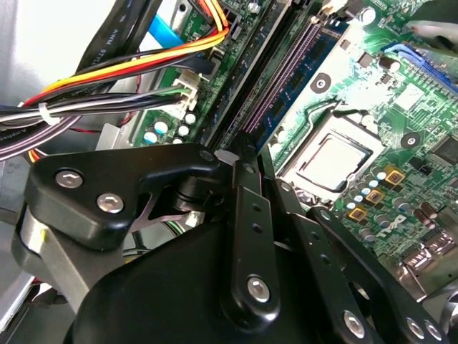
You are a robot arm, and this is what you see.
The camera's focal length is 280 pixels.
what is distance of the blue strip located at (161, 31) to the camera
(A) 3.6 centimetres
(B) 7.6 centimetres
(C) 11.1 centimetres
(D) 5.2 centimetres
C
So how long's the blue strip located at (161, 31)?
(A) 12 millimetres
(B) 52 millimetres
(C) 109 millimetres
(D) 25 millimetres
A
